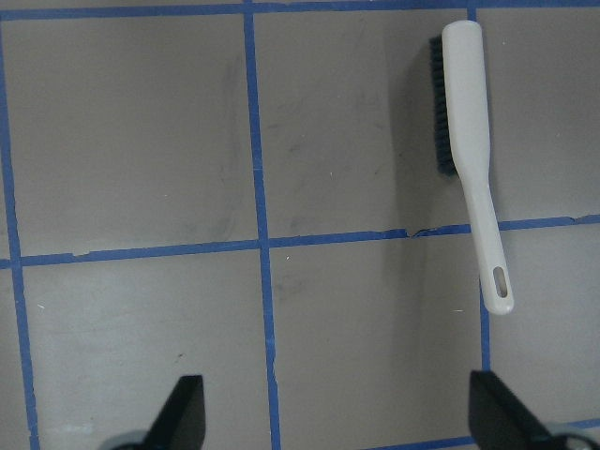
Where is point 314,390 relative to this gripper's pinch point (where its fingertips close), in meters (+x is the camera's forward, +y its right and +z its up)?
(0.304, 0.002, -0.117)

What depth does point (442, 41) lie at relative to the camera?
41.1 cm

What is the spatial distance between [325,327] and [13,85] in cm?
39.0

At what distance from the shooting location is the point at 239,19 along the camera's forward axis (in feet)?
1.423

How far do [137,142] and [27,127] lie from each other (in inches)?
4.09

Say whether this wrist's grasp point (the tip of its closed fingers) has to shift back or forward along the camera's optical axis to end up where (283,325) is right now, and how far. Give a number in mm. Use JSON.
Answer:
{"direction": "forward", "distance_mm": 296}

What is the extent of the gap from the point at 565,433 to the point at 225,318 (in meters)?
0.412

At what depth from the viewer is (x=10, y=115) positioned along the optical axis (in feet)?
1.368

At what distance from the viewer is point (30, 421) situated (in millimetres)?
437

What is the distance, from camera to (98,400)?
44.2 centimetres

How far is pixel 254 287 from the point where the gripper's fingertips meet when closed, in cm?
29.7

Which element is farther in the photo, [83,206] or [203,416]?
[83,206]

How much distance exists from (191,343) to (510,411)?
378 millimetres

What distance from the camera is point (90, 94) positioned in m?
0.424

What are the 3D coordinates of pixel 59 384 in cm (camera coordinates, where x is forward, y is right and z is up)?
(43.8, -24.4, -16.0)

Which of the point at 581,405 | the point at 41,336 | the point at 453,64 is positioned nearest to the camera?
the point at 453,64

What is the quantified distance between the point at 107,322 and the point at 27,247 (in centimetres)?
10.7

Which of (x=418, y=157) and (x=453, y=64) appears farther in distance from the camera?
(x=418, y=157)

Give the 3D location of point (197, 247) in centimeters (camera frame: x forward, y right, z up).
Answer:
(44.3, -10.6, -2.2)

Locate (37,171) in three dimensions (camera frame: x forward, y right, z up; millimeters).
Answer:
(423, -257, 54)

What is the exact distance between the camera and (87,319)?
0.437 m

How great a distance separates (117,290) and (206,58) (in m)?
0.249

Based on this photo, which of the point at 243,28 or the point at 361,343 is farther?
the point at 361,343

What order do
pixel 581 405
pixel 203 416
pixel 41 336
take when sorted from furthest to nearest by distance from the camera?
pixel 581 405 > pixel 41 336 > pixel 203 416

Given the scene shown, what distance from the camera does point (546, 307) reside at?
1.593 feet

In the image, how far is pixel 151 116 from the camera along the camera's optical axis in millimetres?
431

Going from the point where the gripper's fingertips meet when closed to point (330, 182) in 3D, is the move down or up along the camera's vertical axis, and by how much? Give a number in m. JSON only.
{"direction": "up", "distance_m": 0.104}
